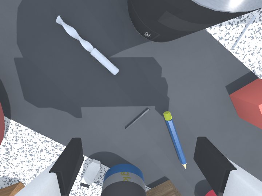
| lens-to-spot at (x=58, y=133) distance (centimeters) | 18 |
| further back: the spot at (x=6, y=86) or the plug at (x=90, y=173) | plug at (x=90, y=173) |
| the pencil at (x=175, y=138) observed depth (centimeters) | 18 |
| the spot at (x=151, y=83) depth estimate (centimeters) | 16 |
